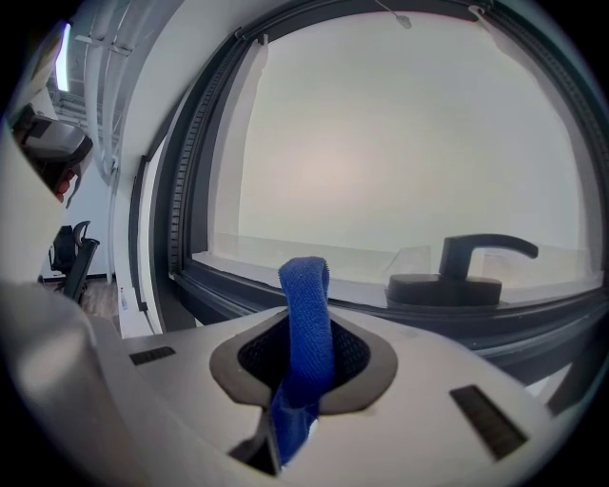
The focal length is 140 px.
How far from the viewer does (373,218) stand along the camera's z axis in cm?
14.9

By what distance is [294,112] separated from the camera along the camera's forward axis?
0.627 ft

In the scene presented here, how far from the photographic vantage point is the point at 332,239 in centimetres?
17.0

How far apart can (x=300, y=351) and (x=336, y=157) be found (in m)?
0.199

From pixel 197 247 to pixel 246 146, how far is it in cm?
22.0

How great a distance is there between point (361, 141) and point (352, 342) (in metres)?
0.203

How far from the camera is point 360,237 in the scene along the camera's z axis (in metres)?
0.156

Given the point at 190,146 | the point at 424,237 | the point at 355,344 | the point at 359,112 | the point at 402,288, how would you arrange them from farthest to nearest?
the point at 190,146
the point at 359,112
the point at 424,237
the point at 402,288
the point at 355,344

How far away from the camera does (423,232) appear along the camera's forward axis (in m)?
0.125

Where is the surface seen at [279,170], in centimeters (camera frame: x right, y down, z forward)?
(-4.0, -10.5, 20.3)

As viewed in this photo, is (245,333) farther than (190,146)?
No

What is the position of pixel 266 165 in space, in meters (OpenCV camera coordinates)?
(-0.063, -0.120, 0.213)

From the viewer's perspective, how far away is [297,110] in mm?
189

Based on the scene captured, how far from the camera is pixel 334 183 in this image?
16.8 cm

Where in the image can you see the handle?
[463,272]

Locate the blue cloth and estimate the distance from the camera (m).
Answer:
[305,281], 0.086 m

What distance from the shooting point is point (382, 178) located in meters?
0.143

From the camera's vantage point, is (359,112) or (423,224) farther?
(359,112)

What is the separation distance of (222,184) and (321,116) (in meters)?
0.226
